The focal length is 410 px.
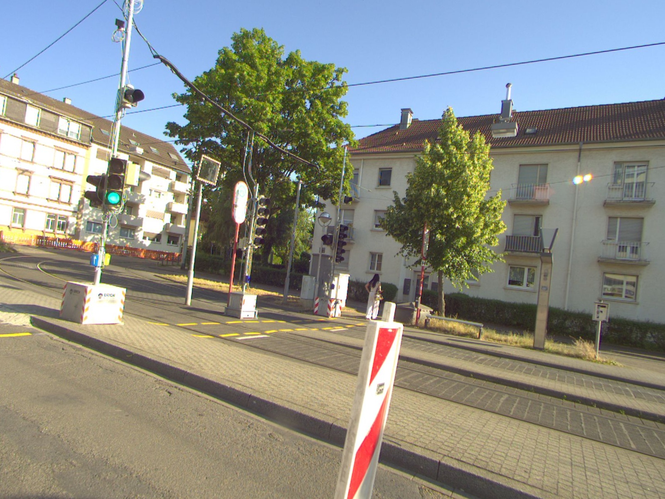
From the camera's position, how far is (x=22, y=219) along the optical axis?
4065 cm

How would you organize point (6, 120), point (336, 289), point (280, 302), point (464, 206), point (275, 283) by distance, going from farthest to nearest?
point (6, 120) → point (275, 283) → point (336, 289) → point (280, 302) → point (464, 206)

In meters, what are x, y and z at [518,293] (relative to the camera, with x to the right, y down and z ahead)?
(10.77, 2.47, 24.23)

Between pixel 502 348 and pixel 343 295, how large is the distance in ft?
25.1

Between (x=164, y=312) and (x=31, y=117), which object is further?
(x=31, y=117)

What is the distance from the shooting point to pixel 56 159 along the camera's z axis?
43047mm

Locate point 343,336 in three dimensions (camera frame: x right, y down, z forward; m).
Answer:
(0.28, 2.16, 10.50)

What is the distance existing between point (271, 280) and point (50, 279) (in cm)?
1463

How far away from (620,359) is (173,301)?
15137mm

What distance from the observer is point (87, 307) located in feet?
21.7

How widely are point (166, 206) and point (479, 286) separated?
43.3 m

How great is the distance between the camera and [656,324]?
17.9m

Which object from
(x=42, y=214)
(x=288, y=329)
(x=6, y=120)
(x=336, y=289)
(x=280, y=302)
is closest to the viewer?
(x=288, y=329)

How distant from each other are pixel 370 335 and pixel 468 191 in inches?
207

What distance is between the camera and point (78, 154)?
1761 inches

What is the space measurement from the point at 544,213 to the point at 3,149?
47.1m

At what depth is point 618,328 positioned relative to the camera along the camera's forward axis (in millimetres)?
18308

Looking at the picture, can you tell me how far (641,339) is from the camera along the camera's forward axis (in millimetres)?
18062

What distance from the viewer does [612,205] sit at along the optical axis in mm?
22136

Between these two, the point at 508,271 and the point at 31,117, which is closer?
the point at 508,271

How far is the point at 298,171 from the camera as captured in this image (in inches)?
766

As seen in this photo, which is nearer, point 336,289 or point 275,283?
point 336,289

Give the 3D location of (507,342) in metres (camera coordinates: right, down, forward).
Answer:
(5.75, 2.96, 13.63)
